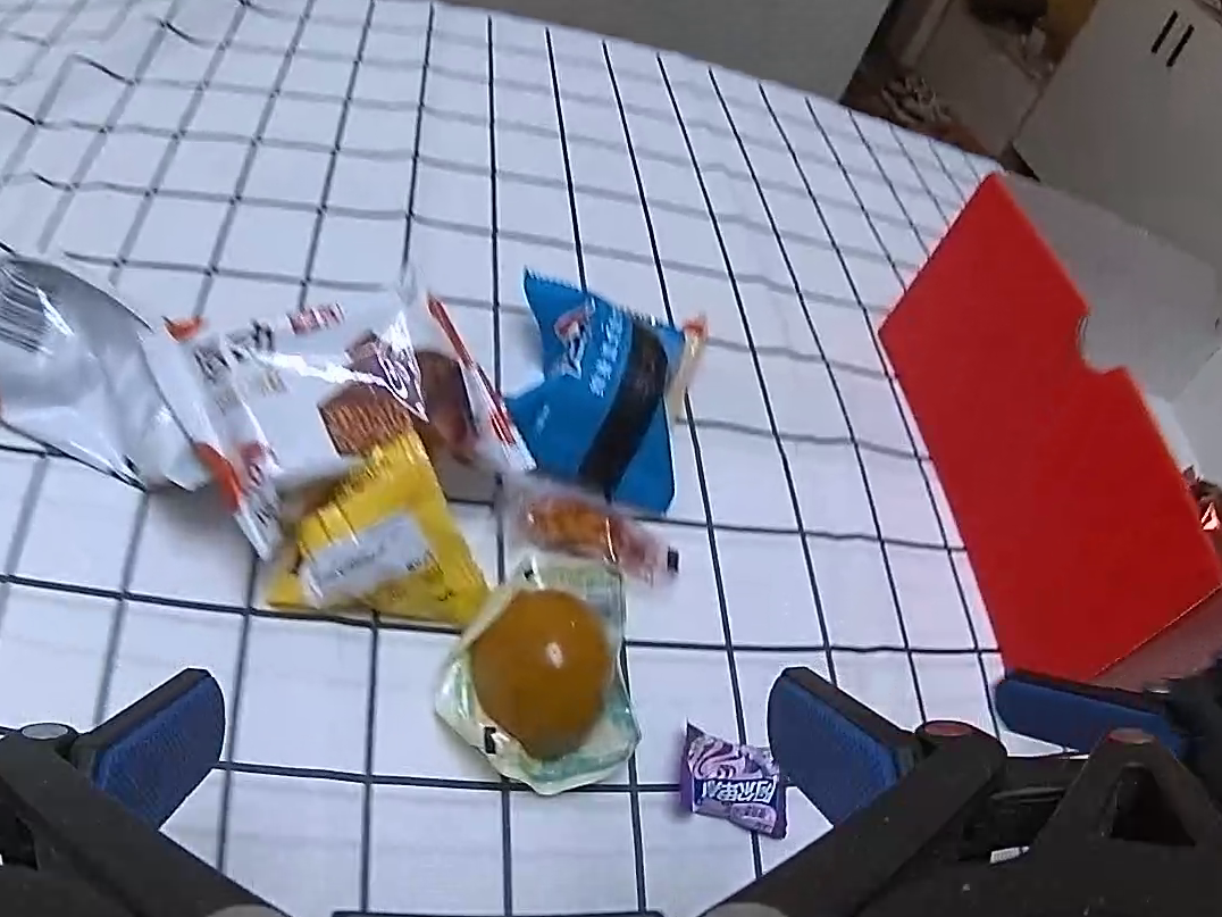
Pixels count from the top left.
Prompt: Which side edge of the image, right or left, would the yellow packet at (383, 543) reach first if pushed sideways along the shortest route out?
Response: Left

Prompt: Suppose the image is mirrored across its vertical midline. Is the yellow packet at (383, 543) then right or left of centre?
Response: Right

